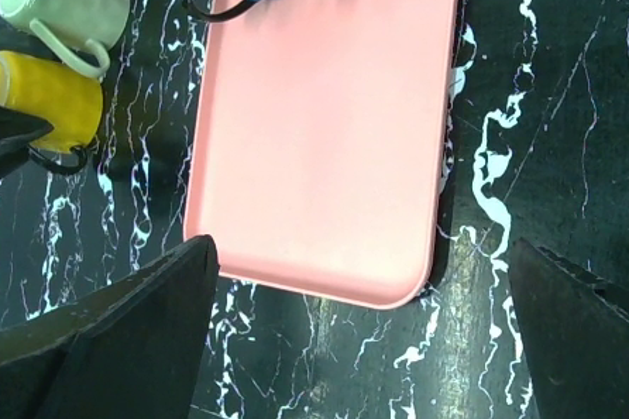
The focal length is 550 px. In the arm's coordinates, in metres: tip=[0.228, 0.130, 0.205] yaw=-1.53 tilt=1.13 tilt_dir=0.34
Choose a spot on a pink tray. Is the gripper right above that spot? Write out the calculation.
Pink tray: at (334, 86)
Where the gripper would land: (550, 260)
Offset right in the image ≈ -0.142 m
Offset up in the image ≈ 0.127 m
Image right, in the arm's axes = (cos(yaw), sin(yaw)) = (cos(-1.53), sin(-1.53)) = (0.041, -0.999)
Image up, in the arm's axes = (-sin(yaw), cos(yaw)) = (0.999, 0.041)
Move = offset right × image right + offset up × image up = -0.142 × (0.041, -0.999) + 0.127 × (0.999, 0.041) = (0.121, 0.147) m
Target = tip + move = (0.228, 0.130) + (0.121, 0.147) = (0.349, 0.277) m
Length of the move = √(0.121² + 0.147²) = 0.190 m
Lined up (within 0.02 m)? 0.190 ≥ 0.02, so no
